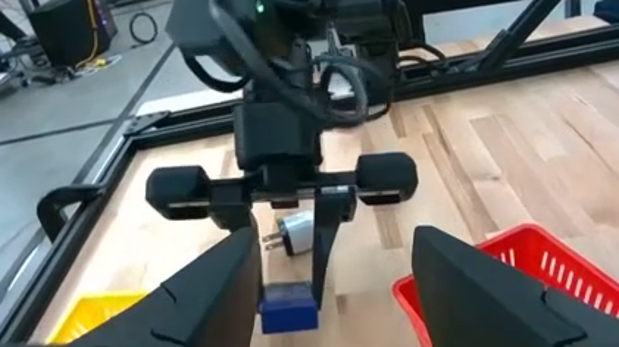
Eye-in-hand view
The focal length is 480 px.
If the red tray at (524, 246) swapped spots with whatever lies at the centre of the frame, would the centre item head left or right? Right.
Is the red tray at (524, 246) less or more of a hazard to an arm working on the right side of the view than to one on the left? More.
